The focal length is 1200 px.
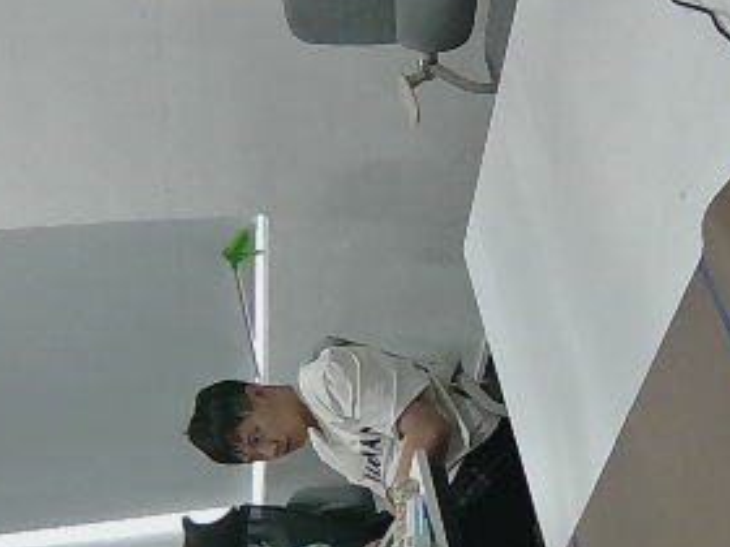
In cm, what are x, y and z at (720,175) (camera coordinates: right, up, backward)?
(29.8, 8.3, -99.3)

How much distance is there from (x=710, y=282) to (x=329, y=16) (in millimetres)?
2050

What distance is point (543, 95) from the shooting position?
143.2 cm

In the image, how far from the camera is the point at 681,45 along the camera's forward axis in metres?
1.05

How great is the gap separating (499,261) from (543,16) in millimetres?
381

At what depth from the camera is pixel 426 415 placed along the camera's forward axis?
262.8 centimetres

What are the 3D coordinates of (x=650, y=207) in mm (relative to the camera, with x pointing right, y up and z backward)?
(273, 65, -1139)

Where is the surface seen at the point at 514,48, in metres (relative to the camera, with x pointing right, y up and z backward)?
(0.190, 0.286, -1.536)

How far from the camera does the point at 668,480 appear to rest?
2.901ft

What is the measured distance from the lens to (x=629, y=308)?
3.956 feet

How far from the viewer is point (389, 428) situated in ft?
8.74

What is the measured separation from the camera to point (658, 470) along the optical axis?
905 mm

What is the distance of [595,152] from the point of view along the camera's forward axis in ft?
4.20

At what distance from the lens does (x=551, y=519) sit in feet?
4.94
